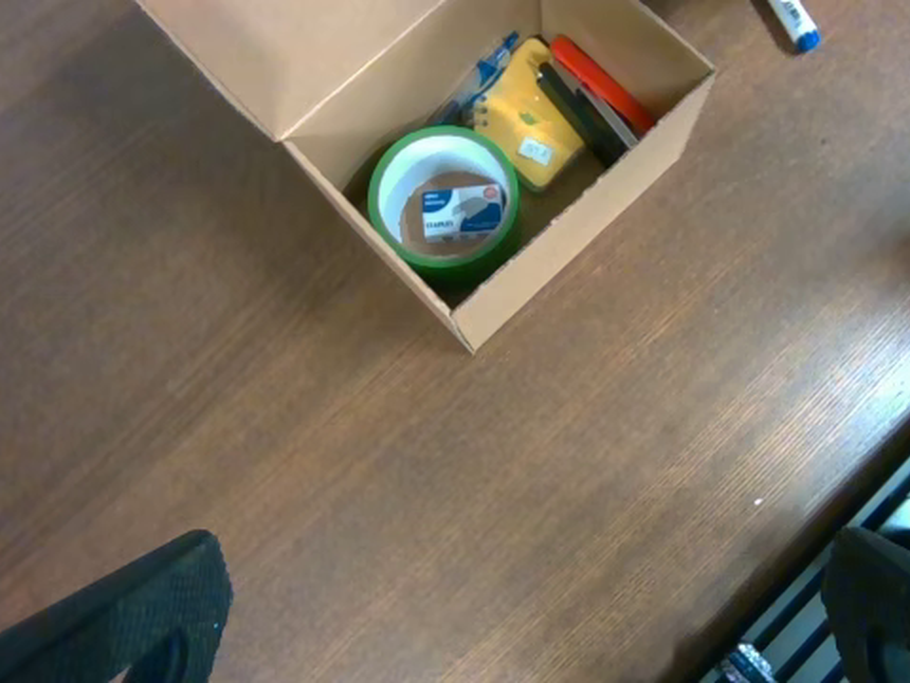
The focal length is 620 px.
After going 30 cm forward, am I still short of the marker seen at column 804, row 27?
yep
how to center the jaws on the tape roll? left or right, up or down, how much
left: 5.7 cm, up: 1.1 cm
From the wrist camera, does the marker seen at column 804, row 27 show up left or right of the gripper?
right
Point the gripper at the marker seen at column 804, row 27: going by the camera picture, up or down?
up
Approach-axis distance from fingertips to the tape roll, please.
32.6 cm
